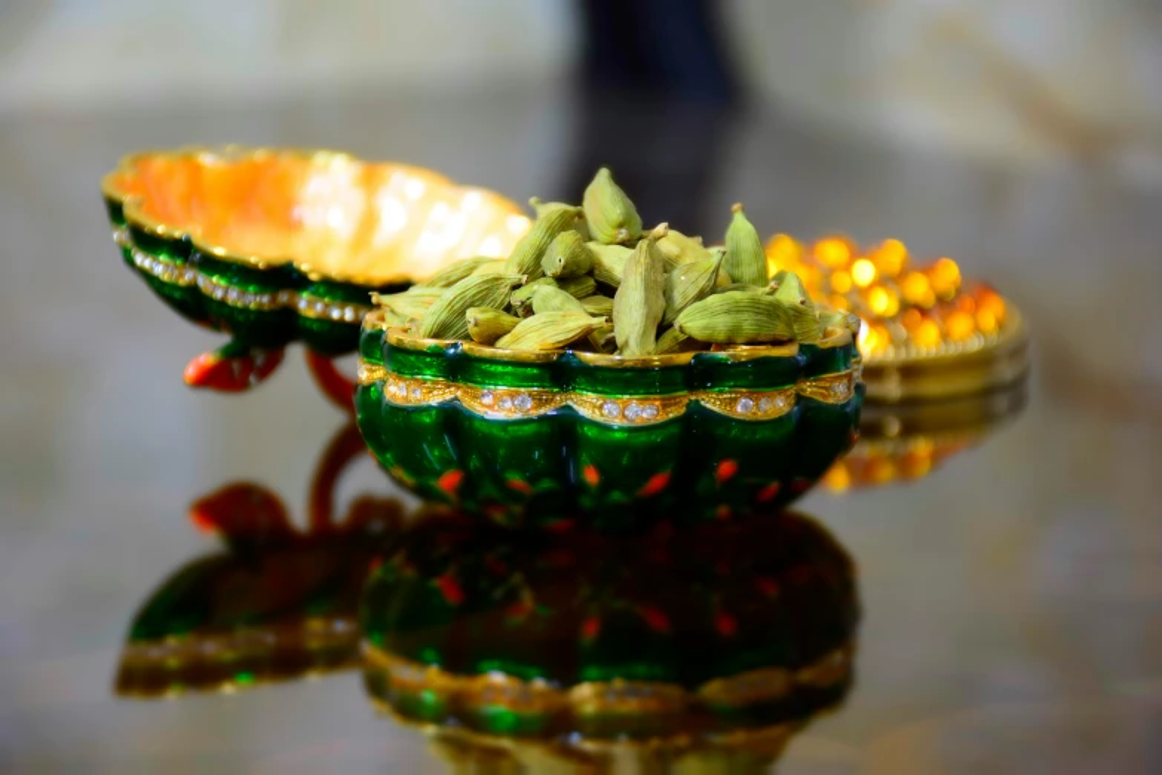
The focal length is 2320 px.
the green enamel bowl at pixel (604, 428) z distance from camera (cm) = 30.5
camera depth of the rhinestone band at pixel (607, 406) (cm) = 30.4
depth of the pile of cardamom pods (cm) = 32.4
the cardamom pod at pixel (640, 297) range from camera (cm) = 30.6
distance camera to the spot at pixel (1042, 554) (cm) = 34.4
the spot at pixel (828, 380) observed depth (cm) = 31.8
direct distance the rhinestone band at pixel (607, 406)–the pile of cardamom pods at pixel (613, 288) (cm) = 2.5
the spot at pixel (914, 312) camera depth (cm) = 43.3
